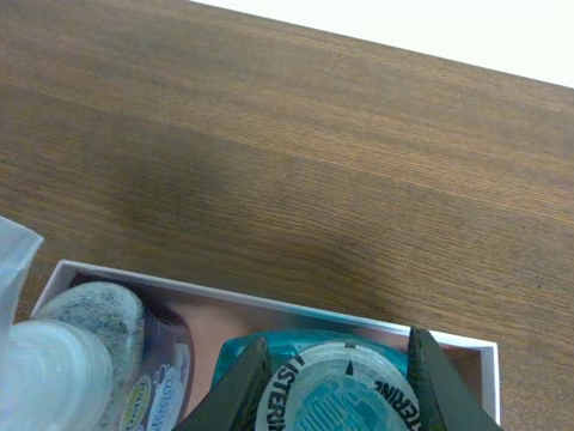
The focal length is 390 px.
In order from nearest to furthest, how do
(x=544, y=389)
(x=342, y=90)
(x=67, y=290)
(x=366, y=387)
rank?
(x=366, y=387) → (x=67, y=290) → (x=544, y=389) → (x=342, y=90)

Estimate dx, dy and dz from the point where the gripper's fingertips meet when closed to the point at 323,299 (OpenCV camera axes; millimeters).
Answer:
(17, 22, 164)

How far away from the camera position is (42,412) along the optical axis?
0.389 feet

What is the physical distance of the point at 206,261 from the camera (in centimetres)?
27.2

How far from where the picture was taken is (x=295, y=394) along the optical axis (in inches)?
2.60

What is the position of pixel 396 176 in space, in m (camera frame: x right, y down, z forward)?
(0.086, -0.031, 0.299)

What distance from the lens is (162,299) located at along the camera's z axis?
19.2cm

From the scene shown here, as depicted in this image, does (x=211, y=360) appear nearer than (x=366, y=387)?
No

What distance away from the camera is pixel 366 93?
0.338 metres

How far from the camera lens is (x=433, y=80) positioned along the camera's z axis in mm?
344

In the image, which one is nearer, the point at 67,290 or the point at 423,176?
the point at 67,290

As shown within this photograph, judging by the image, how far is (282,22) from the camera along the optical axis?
1.249 feet

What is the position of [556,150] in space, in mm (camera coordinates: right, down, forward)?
(228, -55, 307)

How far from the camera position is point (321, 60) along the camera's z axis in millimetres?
357

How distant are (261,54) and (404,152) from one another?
0.535 feet

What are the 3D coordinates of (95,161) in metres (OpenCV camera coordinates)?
(-0.147, -0.042, 0.312)

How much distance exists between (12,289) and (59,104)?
289mm

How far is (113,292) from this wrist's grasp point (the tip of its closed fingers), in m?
0.103

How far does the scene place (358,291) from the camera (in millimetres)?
260

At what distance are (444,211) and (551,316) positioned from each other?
10.1 centimetres

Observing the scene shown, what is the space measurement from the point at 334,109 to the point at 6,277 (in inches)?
10.91

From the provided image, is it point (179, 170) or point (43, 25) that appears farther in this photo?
point (43, 25)

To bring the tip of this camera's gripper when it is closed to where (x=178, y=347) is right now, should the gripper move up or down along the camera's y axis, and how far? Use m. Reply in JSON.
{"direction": "down", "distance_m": 0.035}

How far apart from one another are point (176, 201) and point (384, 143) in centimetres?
17.0

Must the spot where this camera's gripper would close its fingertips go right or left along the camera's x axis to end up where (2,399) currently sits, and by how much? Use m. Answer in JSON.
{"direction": "left", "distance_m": 0.084}

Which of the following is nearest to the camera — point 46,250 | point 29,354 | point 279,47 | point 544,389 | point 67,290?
point 29,354

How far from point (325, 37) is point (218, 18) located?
4.23 inches
